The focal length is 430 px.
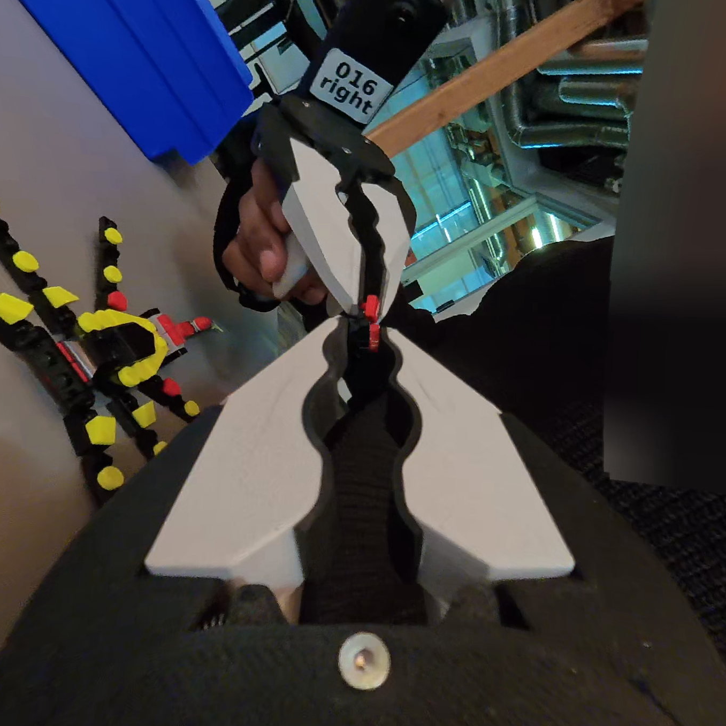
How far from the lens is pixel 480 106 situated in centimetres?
500.3

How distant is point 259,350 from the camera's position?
1.201 feet

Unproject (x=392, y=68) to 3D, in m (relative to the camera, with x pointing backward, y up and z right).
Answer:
(-0.234, 0.159, 0.016)

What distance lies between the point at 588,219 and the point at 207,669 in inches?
152.76

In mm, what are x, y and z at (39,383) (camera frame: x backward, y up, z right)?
(-152, -7, -112)

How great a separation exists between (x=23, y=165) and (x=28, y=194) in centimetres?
2.1

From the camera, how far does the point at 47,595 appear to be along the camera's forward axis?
61mm

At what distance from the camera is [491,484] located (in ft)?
0.252

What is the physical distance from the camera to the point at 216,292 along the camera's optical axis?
0.345 meters

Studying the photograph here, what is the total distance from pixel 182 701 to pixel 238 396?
61 millimetres

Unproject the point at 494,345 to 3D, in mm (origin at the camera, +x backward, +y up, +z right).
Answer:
(-285, 11, 87)

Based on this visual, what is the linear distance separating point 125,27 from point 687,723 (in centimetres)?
42.6

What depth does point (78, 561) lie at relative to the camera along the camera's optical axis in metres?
0.065

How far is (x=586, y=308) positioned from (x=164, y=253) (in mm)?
274

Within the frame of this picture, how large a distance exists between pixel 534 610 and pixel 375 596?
13.7 cm

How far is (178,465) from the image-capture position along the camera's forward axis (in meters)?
0.081

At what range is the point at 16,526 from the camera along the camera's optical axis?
0.396ft

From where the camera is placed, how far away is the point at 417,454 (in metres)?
0.083
